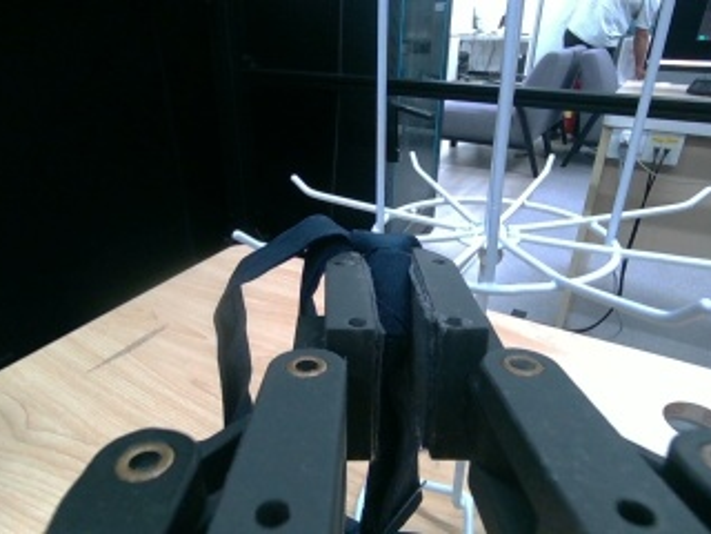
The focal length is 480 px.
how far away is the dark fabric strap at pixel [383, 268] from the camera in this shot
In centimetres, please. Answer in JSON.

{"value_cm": 11.0}

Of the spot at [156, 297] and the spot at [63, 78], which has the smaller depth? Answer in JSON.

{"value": "spot at [156, 297]"}

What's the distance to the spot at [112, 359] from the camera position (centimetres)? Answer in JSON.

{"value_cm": 44.7}

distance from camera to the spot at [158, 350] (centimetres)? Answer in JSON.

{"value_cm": 46.1}

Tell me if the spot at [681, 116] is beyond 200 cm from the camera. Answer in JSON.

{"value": false}

